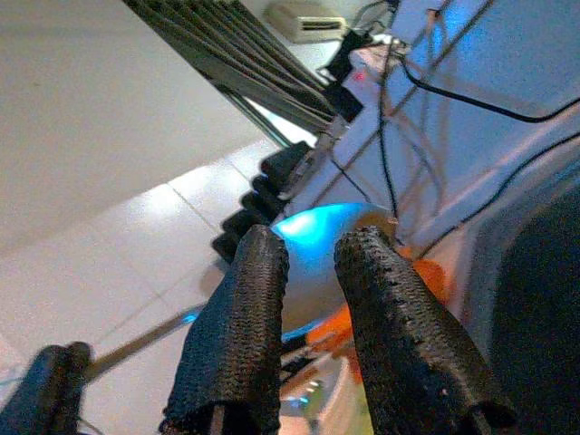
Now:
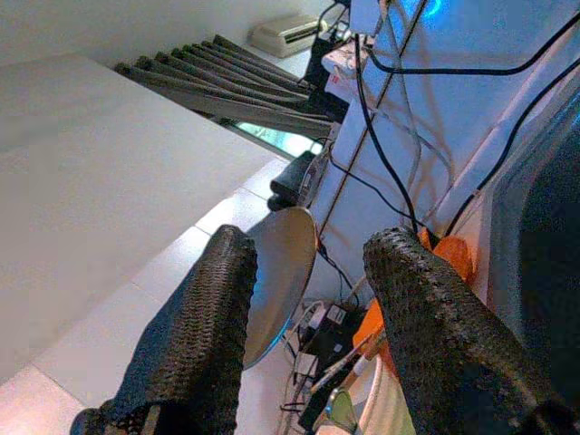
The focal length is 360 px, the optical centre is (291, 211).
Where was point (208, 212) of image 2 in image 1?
[184, 174]
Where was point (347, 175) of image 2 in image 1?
[341, 174]
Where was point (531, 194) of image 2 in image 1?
[516, 240]
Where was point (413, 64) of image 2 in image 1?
[438, 86]
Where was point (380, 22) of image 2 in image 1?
[422, 33]
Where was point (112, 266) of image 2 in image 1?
[71, 202]
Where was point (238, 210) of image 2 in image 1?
[215, 180]
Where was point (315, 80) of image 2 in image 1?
[337, 72]
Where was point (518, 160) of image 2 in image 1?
[510, 205]
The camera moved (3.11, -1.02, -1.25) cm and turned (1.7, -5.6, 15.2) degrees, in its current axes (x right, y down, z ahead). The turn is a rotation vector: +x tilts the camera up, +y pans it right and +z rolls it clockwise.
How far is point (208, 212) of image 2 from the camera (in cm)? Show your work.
In image 1: (184, 174)
Lens distortion: small
With the camera's turn undone = (184, 174) rotated by (-1.7, 5.6, -15.2) degrees = (217, 209)
Shift in x = 217 - 208 = 9 px, too small to triangulate
Depth: about 113.3 cm
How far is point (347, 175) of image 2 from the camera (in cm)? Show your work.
In image 1: (341, 174)
Lens distortion: small
With the camera's turn undone = (341, 174) rotated by (-1.7, 5.6, -15.2) degrees = (367, 167)
Shift in x = 367 - 347 = 20 px
Pixels from centre = 367 - 291 = 76 px
Depth = (focal length * move right - pixels from centre * move ahead) / shift = (360 * 3.11 - 76 * (-1.25)) / 20 = (1119.6 - (-95)) / 20 = 1214.6 / 20 = 60.7 cm
